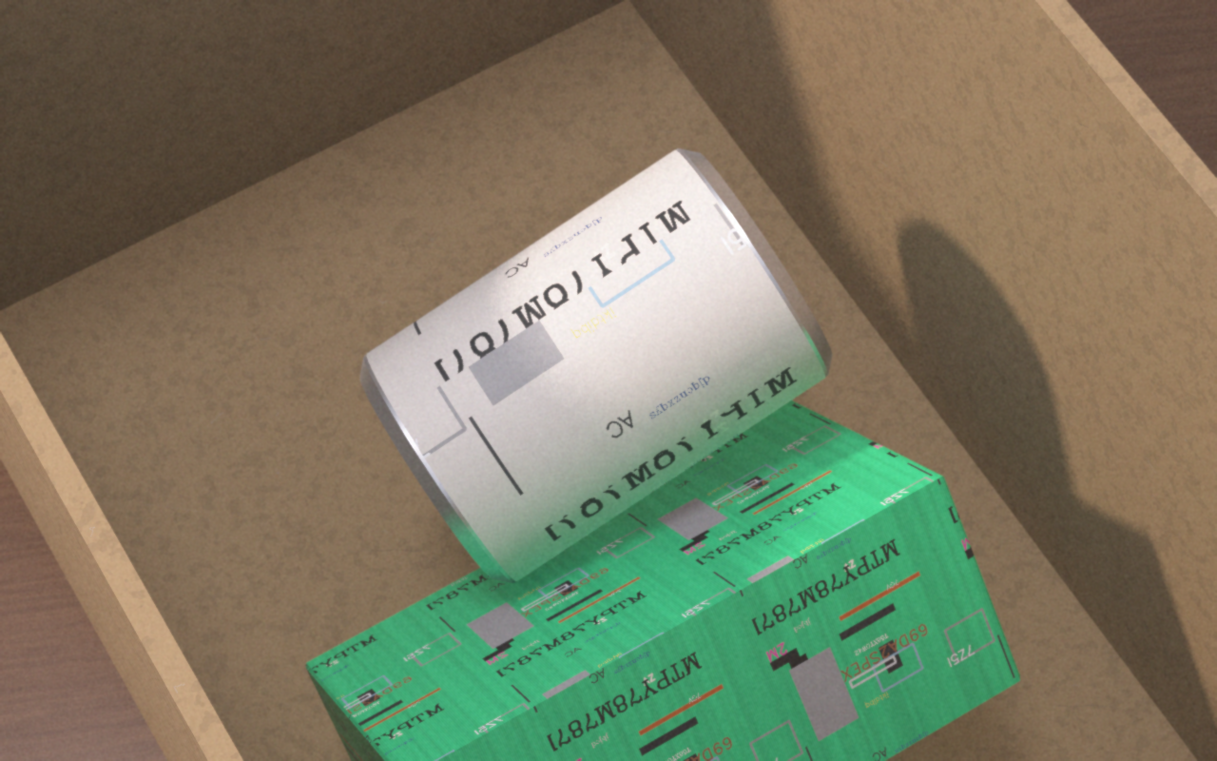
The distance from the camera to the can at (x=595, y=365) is 27.4 in.
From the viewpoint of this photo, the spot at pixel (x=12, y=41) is 29.6 in away.
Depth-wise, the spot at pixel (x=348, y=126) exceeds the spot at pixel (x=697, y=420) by 6.6 in.
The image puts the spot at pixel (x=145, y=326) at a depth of 33.4 in.
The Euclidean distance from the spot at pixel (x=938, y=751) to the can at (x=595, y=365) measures 6.7 in.
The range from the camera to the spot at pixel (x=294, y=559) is 31.8 in.
